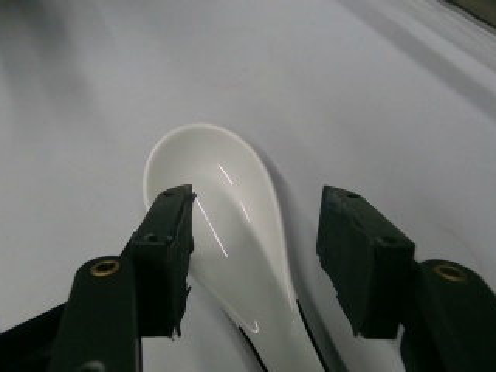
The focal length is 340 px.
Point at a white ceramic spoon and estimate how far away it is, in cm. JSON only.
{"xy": [202, 157], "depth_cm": 12.6}
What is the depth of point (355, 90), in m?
0.137
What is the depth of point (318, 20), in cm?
16.0
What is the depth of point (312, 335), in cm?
10.2
